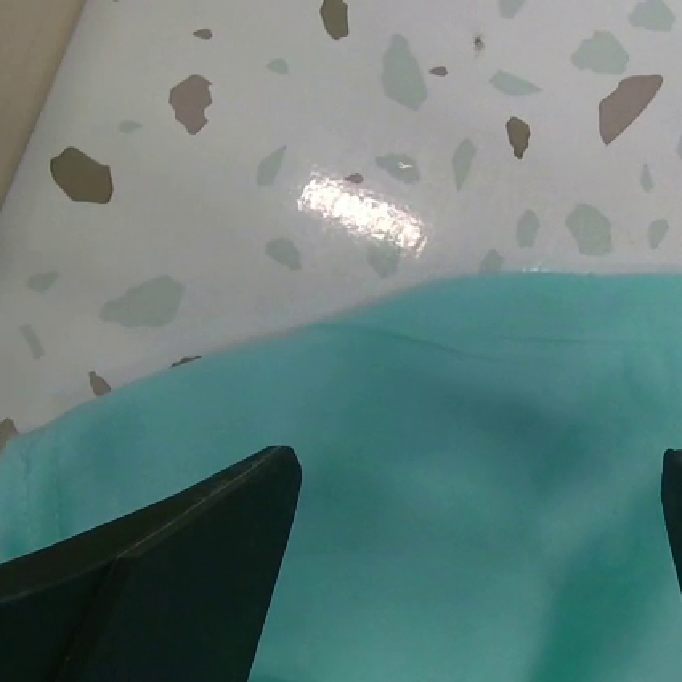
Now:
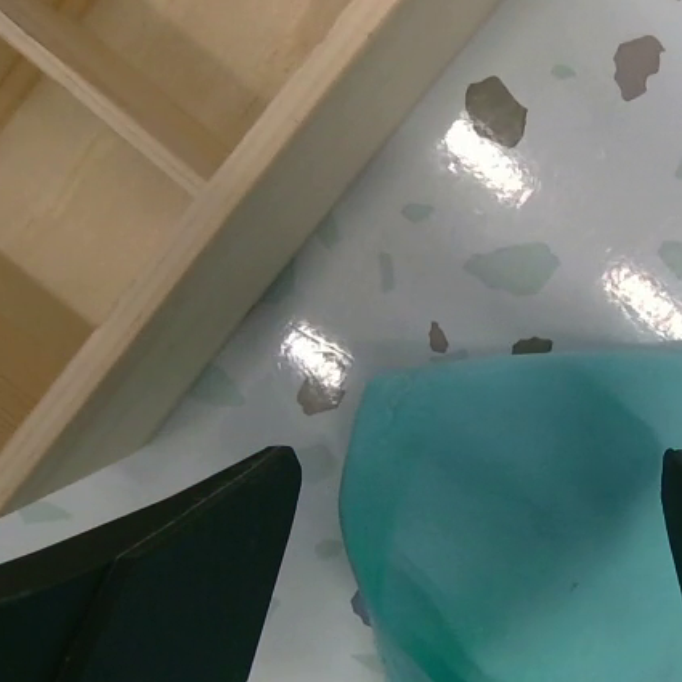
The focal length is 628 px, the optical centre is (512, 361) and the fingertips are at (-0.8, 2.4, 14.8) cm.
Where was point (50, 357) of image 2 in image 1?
out of view
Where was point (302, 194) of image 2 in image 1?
out of view
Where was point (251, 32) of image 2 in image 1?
out of view
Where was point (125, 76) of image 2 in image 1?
out of view
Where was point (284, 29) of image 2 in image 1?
out of view
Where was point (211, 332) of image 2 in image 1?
out of view
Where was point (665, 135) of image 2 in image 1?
[236, 153]
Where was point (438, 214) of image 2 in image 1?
[62, 277]
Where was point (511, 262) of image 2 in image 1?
[141, 299]
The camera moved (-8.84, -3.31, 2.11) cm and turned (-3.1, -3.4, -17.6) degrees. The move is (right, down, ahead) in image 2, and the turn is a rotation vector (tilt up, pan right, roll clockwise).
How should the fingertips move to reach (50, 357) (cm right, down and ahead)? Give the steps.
In image 1: out of view, so can't triangulate
Estimated depth ~ 16.0 cm
Right of the camera ~ -12.0 cm
Down from the camera ~ -0.1 cm
From the fingertips = (right, down, depth) - fingertips = (-12.0, -0.1, 16.0) - (-0.8, 2.4, 14.8) = (-11.2, -2.5, 1.2) cm
Between the fingers? no
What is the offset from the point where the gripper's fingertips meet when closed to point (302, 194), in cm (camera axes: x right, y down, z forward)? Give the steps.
In image 1: out of view, so can't triangulate
Estimated depth ~ 14.1 cm
Right of the camera = (x - centre x) * depth / focal length = (302 - 512) * 14.1 / 628 = -4.7 cm
Down from the camera = (y - centre y) * depth / focal length = (194 - 361) * 14.1 / 628 = -3.7 cm
From the fingertips = (right, down, depth) - fingertips = (-4.7, -3.7, 14.1) - (-0.8, 2.4, 14.8) = (-3.9, -6.1, -0.7) cm
Between the fingers? no
